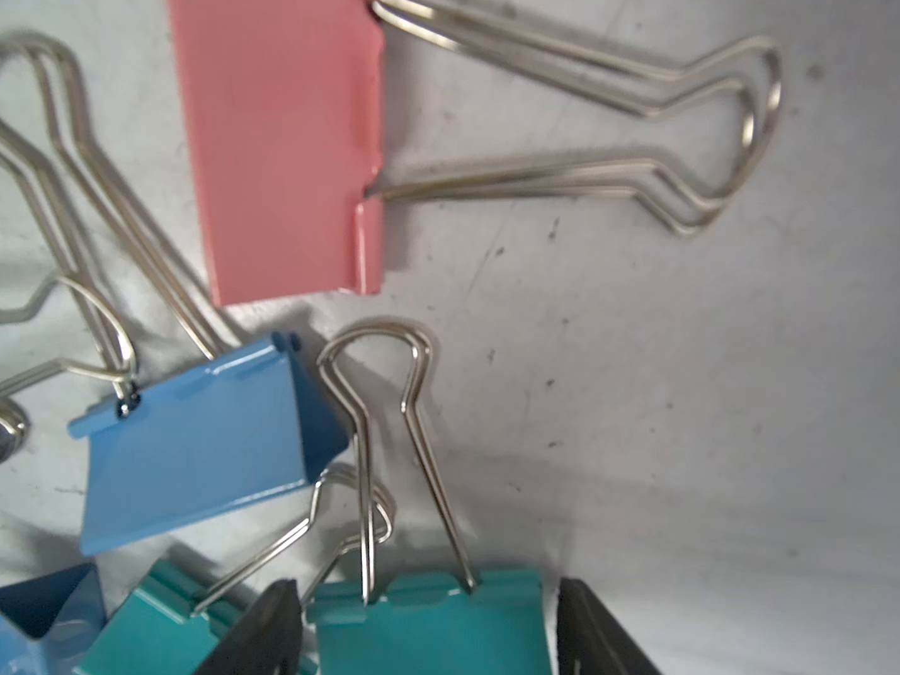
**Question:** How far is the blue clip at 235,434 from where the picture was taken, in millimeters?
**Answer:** 75 millimeters.

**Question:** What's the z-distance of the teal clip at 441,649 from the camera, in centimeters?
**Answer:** 8.9 centimeters.

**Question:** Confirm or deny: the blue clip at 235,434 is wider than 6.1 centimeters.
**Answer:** No.

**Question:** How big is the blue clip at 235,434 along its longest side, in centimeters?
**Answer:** 5.0 centimeters.

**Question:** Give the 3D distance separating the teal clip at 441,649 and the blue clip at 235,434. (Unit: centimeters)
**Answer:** 5.9 centimeters.

